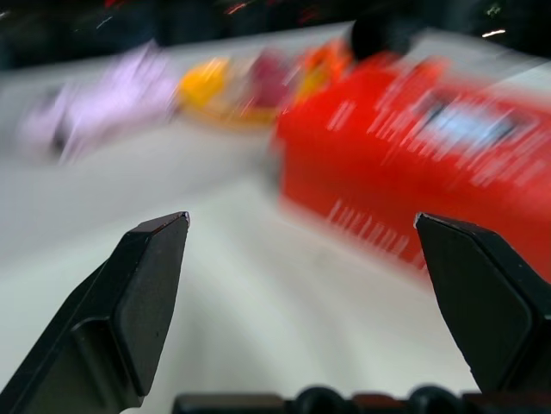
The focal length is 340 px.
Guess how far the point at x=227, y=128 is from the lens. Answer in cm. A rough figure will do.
37 cm
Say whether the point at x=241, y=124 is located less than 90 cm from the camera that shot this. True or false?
true
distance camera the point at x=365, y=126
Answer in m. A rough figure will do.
0.21 m
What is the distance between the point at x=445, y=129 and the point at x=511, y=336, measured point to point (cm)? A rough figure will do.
18 cm
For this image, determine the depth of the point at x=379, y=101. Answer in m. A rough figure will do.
0.24 m
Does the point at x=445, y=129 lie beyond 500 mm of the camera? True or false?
false
